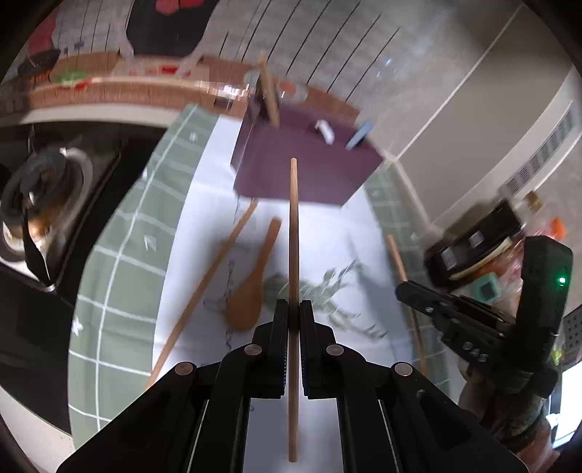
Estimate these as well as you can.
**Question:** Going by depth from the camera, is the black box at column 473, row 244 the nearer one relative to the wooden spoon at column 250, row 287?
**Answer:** no

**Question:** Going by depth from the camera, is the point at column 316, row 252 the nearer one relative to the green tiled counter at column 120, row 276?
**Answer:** no

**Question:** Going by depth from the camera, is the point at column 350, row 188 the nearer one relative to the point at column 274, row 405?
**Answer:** no

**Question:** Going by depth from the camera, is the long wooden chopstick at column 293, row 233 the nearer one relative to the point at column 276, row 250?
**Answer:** yes

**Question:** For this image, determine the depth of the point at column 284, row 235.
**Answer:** about 0.270 meters

